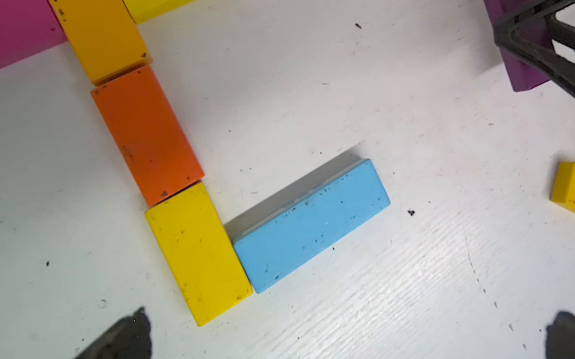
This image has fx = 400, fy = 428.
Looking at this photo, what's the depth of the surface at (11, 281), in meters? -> 0.222 meters
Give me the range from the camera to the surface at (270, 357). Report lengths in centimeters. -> 24.4 centimeters
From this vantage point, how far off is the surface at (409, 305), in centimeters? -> 25.5 centimeters
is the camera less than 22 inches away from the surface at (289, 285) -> Yes
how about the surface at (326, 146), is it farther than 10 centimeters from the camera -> Yes
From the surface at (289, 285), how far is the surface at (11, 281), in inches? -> 5.2 inches
